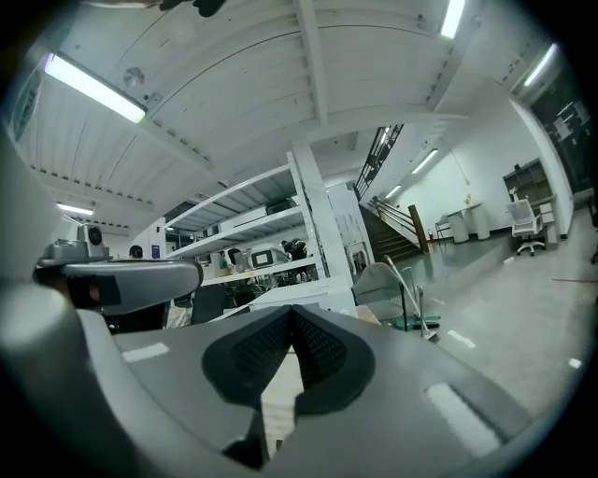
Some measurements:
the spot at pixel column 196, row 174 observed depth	2.143 m
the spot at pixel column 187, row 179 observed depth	2.175 m
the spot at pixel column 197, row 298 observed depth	1.077 m
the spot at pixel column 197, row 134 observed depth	1.437 m
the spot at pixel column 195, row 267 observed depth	0.098 m
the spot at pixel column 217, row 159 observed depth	2.002 m
